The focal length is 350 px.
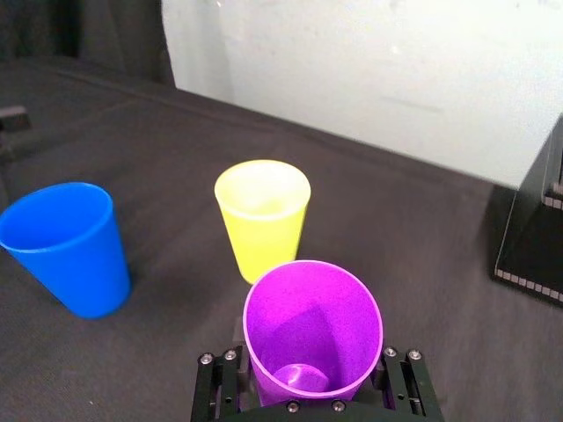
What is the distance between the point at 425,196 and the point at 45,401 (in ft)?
1.163

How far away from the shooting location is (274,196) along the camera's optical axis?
0.264 meters

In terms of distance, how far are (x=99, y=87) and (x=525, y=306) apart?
64.9cm

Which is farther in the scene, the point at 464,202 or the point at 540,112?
the point at 540,112

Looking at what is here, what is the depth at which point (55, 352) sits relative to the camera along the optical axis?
0.230 m

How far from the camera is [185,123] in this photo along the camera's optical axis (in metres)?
0.479

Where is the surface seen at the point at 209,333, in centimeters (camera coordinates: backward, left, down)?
(-24.3, 5.3, 8.2)

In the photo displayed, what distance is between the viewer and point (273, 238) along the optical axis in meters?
0.224

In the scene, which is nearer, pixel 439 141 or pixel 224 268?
pixel 224 268

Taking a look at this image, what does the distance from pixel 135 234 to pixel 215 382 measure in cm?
20.8

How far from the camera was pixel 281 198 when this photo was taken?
10.28 inches

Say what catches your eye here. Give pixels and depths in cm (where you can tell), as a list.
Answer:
- yellow cup (261,214)
- blue cup (62,247): 19.2 cm
- purple cup (313,325): 18.1 cm

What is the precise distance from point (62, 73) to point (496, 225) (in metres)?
0.722

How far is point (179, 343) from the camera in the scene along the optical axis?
23.7 centimetres

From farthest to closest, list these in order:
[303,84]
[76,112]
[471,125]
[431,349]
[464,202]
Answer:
[303,84] → [471,125] → [76,112] → [464,202] → [431,349]

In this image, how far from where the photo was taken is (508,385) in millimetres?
218

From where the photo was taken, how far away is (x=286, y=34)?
702 millimetres

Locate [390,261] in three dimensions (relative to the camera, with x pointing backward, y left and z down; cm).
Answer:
(-29.4, -8.9, 3.8)
